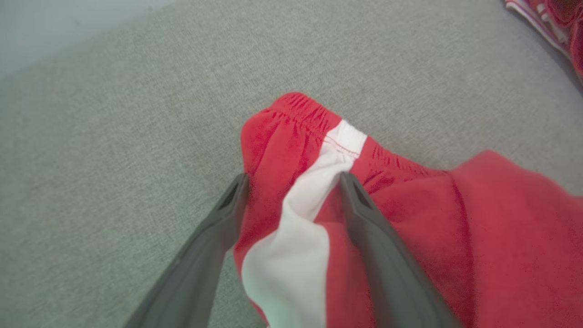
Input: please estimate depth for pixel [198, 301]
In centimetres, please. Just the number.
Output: 6.1
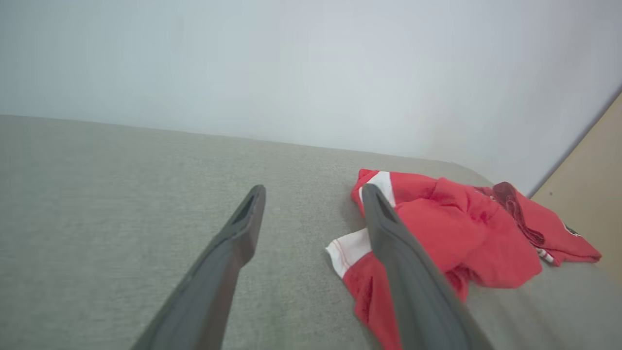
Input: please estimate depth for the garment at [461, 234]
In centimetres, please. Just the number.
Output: 17.3
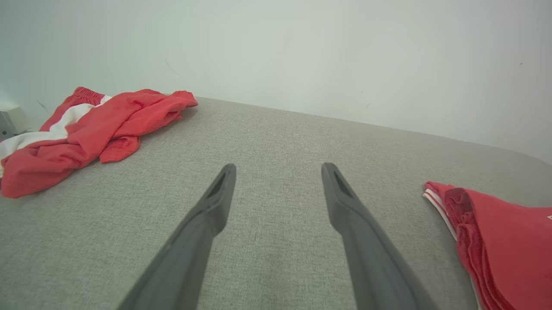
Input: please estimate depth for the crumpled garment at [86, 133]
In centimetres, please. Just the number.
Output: 24.3
